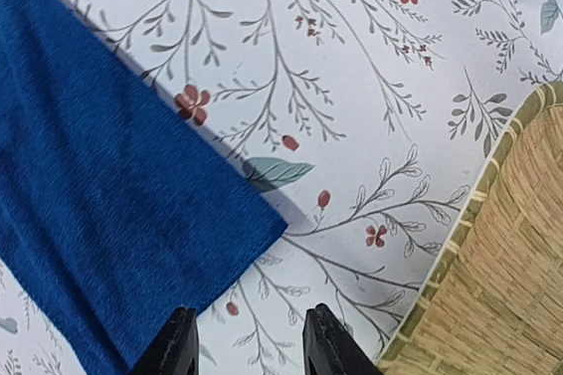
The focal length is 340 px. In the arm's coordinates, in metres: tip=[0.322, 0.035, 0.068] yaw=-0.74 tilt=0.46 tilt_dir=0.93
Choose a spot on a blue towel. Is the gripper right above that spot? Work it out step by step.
Blue towel: at (117, 218)
Where the gripper would land: (256, 262)
Gap right in the picture: about -0.068 m
Gap up in the picture: about 0.021 m
Picture right, in the arm's axes = (cos(yaw), sin(yaw)) = (cos(-0.74), sin(-0.74)) = (0.738, -0.674)
Picture up, in the arm's axes = (-sin(yaw), cos(yaw)) = (0.674, 0.738)
Move = gap right * picture right + gap up * picture up = -0.068 * (0.738, -0.674) + 0.021 * (0.674, 0.738) = (-0.036, 0.061) m
Target = tip + move = (0.322, 0.035) + (-0.036, 0.061) = (0.286, 0.096) m
Length of the move = sqrt((-0.036)^2 + 0.061^2) = 0.071 m
Lined up (within 0.02 m)? 0.071 >= 0.02, so no
